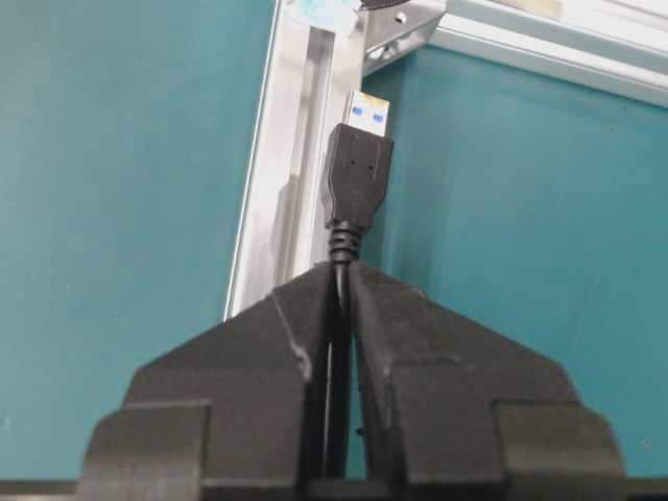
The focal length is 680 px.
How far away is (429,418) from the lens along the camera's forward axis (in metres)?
0.07

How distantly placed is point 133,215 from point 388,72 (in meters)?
0.11

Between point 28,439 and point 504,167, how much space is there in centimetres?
17.9

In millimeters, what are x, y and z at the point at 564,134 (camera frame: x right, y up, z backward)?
(90, 48, -260)

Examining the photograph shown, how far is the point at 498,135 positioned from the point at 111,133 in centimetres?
13.7

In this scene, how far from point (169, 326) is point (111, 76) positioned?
0.09 metres

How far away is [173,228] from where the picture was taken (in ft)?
0.68

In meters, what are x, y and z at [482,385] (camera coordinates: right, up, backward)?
(0.018, -0.014, -0.078)

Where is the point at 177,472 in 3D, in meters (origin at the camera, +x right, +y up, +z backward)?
(-0.015, -0.021, -0.067)

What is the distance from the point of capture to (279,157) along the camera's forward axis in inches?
7.74

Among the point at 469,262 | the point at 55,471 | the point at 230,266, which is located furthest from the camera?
the point at 469,262

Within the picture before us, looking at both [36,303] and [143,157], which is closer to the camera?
[36,303]

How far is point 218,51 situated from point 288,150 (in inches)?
2.32

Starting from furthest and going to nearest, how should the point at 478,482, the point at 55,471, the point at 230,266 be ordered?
the point at 230,266, the point at 55,471, the point at 478,482

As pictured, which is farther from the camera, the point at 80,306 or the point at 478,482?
the point at 80,306

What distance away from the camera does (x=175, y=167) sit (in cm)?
21.5

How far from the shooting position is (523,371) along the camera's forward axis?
8.1 cm

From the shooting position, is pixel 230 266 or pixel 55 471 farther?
pixel 230 266

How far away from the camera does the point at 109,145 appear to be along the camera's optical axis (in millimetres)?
212

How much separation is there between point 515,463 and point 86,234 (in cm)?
16.3

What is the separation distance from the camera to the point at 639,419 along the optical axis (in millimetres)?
230

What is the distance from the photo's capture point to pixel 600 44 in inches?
9.63

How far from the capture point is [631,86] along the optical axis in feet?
0.86
